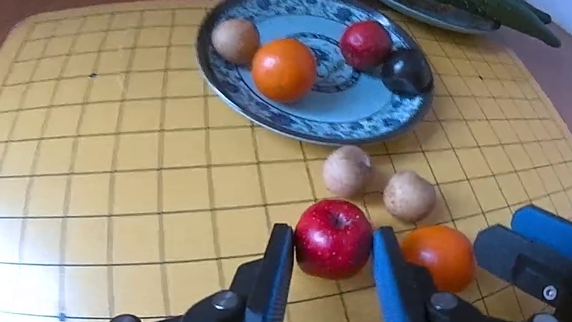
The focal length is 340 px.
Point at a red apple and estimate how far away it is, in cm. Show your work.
Position in the image: (333, 235)
Edges: (333, 199), (333, 279)
Span in pixels = 279 − 199 = 80 px
Real span ≈ 2.9 cm
Distance from the camera = focal length × real span / span in pixels = 340 × 2.9 / 80 = 12.3 cm
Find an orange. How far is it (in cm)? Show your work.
Position in the image: (283, 66)
Edges: (251, 70), (316, 70)
Span in pixels = 316 − 251 = 65 px
Real span ≈ 3.3 cm
Distance from the camera = focal length × real span / span in pixels = 340 × 3.3 / 65 = 17.3 cm
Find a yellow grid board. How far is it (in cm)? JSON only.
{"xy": [119, 190], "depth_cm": 13.3}
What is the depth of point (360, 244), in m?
0.116
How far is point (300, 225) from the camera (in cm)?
11.9
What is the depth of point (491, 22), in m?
0.299
